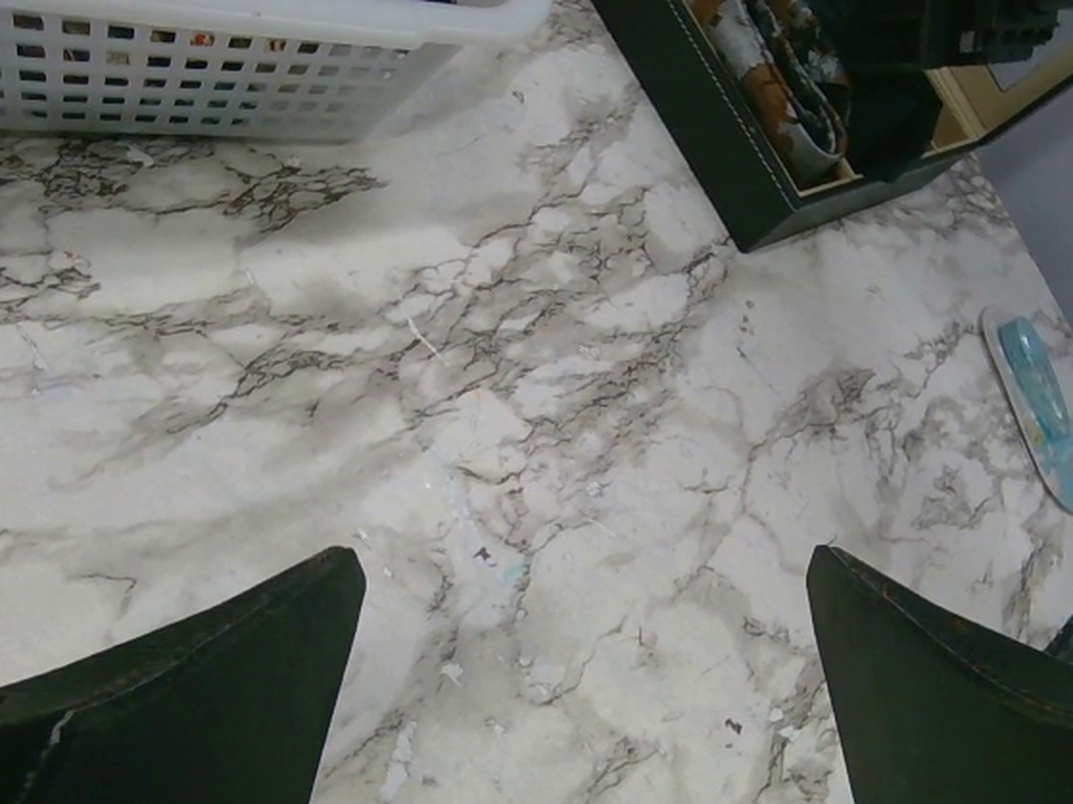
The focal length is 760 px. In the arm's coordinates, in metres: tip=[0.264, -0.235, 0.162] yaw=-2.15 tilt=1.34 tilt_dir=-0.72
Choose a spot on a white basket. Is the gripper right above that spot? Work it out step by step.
White basket: at (286, 68)
Going straight down, the gripper lands at: (385, 672)
Error right in the picture: about -0.075 m
Error up in the picture: about 0.178 m
Picture right, in the arm's axes = (cos(yaw), sin(yaw)) = (cos(-2.15), sin(-2.15)) = (-0.547, -0.837)
Picture up, in the arm's axes = (-sin(yaw), cos(yaw)) = (0.837, -0.547)
Move = error right * picture right + error up * picture up = -0.075 * (-0.547, -0.837) + 0.178 * (0.837, -0.547) = (0.190, -0.035) m
Target = tip + move = (0.264, -0.235) + (0.190, -0.035) = (0.454, -0.270) m
Length of the move = sqrt(0.190^2 + (-0.035)^2) = 0.193 m
Lined up (within 0.02 m)? 0.193 >= 0.02, so no
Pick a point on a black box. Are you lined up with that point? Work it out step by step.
Black box: at (763, 210)
Going straight down, the gripper lands at: (385, 672)
Error right in the picture: about 0.167 m
Error up in the picture: about 0.261 m
Picture right, in the arm's axes = (cos(yaw), sin(yaw)) = (cos(-2.15), sin(-2.15)) = (-0.547, -0.837)
Picture up, in the arm's axes = (-sin(yaw), cos(yaw)) = (0.837, -0.547)
Move = error right * picture right + error up * picture up = 0.167 * (-0.547, -0.837) + 0.261 * (0.837, -0.547) = (0.127, -0.283) m
Target = tip + move = (0.264, -0.235) + (0.127, -0.283) = (0.391, -0.518) m
Length of the move = sqrt(0.127^2 + (-0.283)^2) = 0.310 m
Lined up (within 0.02 m)? 0.310 >= 0.02, so no
